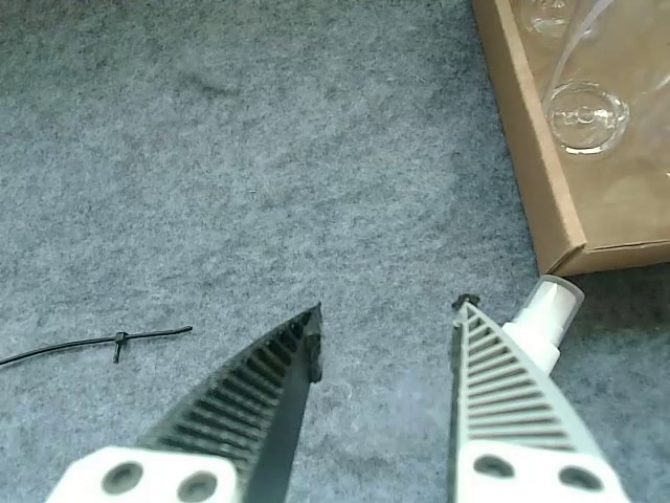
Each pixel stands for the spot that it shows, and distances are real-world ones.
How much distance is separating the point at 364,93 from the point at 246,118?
0.201 ft

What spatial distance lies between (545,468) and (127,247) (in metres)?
0.211

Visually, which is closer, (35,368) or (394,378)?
(394,378)

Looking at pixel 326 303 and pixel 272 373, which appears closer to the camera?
pixel 272 373

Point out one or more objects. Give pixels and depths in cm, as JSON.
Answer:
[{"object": "cardboard box", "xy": [534, 168], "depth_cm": 17.6}, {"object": "grey-carpeted bench", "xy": [262, 157], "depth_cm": 23.3}]

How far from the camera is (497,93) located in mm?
211

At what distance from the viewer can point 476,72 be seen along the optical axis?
226 mm

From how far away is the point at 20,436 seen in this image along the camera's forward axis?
215 mm

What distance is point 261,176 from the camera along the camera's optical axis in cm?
23.0

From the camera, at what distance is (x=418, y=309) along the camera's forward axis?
0.200 metres

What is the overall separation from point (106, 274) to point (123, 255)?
0.012m

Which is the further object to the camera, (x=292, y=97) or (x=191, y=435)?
(x=292, y=97)

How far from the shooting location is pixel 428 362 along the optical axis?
193 millimetres

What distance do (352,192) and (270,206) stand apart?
40 millimetres

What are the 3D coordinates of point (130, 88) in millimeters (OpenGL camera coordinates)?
(-112, 90, -261)

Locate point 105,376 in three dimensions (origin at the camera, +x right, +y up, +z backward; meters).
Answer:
(-0.104, -0.057, -0.216)

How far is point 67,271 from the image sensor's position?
0.771 ft

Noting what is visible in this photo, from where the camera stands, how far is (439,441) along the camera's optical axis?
0.184m
